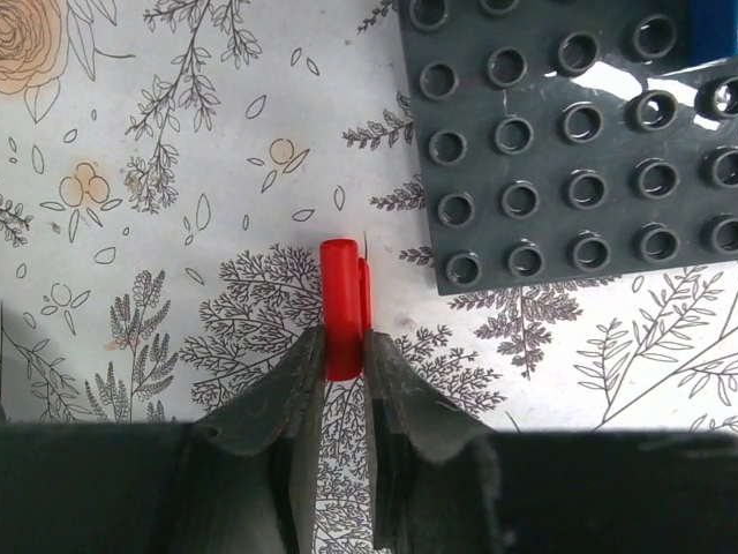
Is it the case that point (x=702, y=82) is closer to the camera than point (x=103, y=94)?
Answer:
Yes.
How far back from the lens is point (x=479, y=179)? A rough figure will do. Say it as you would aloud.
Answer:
Five inches.
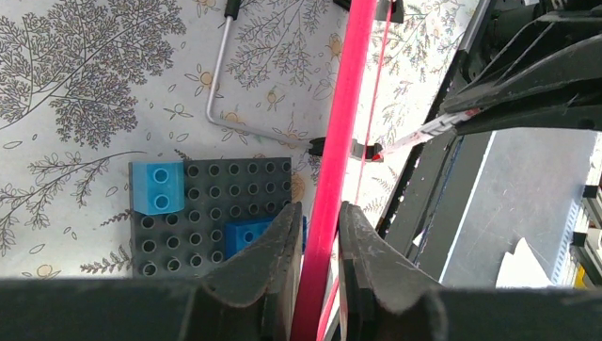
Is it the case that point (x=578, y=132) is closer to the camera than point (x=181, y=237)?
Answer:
No.
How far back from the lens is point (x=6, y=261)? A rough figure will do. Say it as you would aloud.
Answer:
Ten inches.
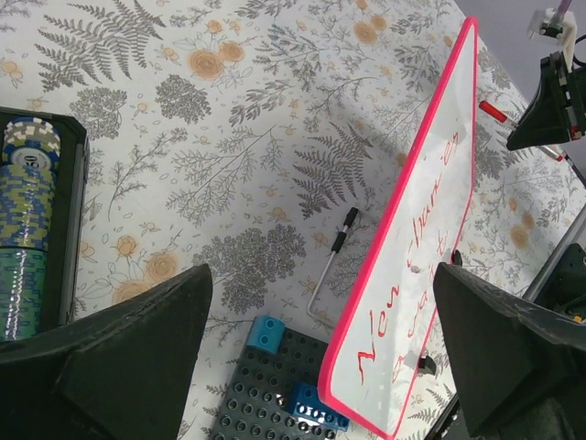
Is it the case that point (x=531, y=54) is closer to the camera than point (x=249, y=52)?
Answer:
No.
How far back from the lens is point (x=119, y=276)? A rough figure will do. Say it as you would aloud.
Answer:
Sixteen inches.
